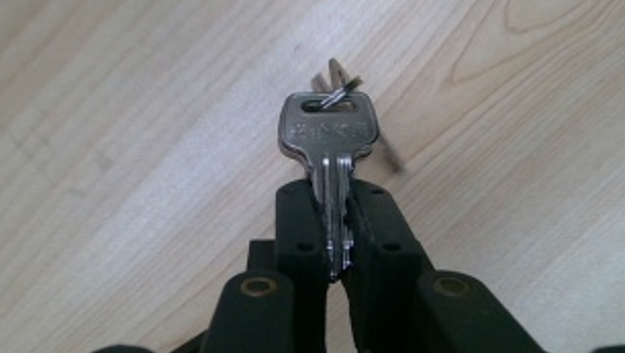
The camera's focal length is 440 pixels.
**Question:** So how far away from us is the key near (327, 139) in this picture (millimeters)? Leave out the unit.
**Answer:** 121

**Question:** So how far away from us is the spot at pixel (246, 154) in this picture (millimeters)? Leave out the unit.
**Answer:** 165

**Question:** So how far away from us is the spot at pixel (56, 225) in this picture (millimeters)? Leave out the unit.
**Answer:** 165

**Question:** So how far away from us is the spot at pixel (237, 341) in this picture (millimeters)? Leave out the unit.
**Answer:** 61

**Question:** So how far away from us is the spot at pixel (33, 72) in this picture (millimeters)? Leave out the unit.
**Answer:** 164

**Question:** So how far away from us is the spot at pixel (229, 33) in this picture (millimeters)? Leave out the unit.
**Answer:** 165

